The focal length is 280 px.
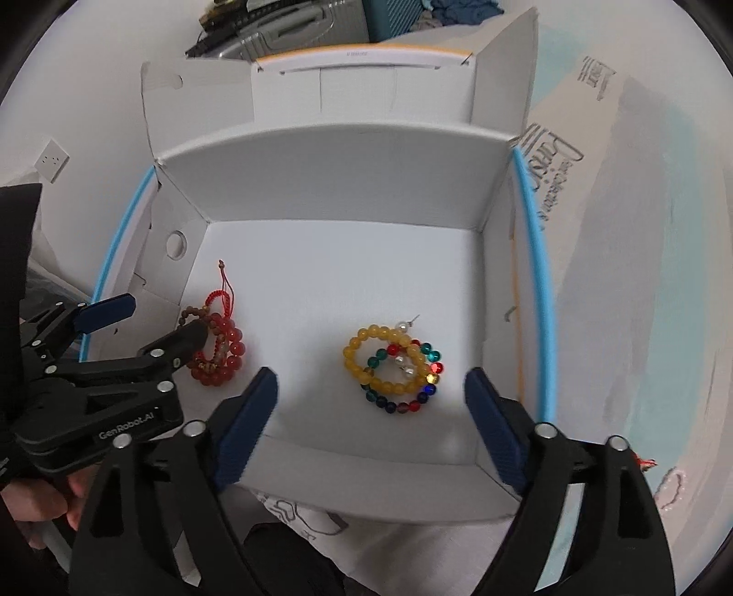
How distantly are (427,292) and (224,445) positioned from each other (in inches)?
8.52

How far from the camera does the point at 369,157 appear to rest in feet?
0.677

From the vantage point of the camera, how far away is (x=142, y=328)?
0.218 m

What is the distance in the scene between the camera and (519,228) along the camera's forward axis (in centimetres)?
16.1

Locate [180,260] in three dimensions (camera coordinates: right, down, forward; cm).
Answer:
(-22.5, -4.5, 27.1)

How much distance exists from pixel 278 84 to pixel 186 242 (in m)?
0.285

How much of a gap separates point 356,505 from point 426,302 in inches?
7.14

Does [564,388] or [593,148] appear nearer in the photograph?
[564,388]

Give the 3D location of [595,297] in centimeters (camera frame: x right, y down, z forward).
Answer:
(23.7, -0.2, 23.4)

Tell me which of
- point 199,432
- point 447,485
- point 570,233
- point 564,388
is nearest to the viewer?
point 199,432

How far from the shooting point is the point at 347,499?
0.114m

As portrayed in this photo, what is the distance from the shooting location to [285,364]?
24.4 cm

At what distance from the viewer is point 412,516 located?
3.90 inches

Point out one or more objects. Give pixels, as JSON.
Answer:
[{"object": "box", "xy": [284, 27]}, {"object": "pale bracelet", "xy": [669, 486]}]

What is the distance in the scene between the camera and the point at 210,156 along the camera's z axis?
0.206m

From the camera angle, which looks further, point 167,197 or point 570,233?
point 570,233

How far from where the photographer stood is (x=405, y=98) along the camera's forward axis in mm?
333
